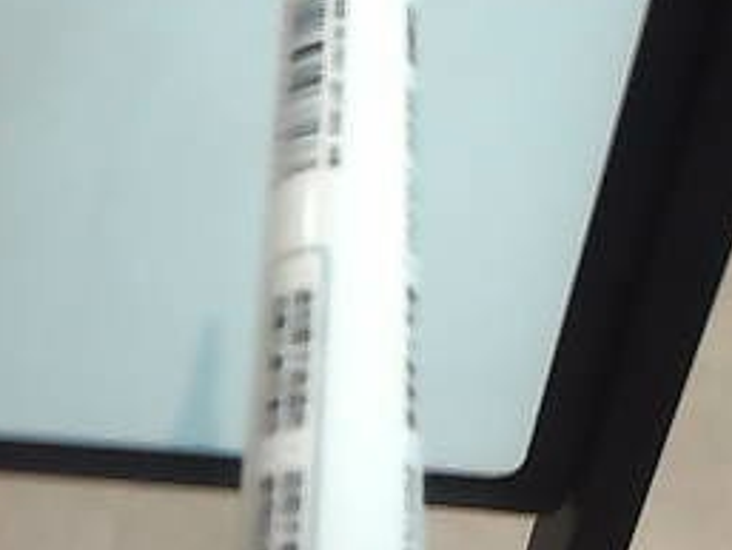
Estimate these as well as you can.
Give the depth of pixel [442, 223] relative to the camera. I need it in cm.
The camera is 36.1 centimeters from pixel [442, 223].
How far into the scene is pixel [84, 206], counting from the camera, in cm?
Close to 36.0 centimeters.
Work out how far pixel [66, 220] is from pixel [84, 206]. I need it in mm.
I get 7 millimeters.
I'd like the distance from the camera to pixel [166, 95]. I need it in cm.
33.7 centimeters.
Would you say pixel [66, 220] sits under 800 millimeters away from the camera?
yes
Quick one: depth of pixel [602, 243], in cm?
36.0 centimeters, roughly.
